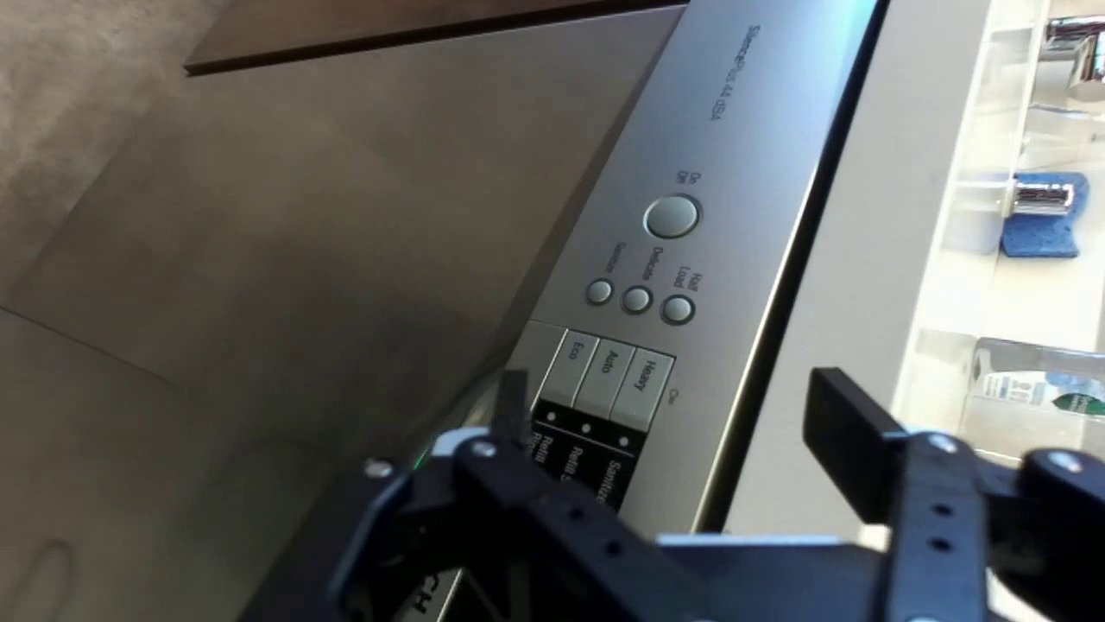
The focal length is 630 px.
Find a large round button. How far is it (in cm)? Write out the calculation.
Pixel: (673, 210)
Edges: (645, 216), (698, 216)
Span in pixels = 698 - 645 = 53 px
Physical span ~ 2.2 cm
Distance = focal length * physical span / span in pixels = 630 * 2.2 / 53 = 26.2 cm
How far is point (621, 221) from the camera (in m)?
0.272
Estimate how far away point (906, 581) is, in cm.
7.7
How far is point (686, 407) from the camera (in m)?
0.224
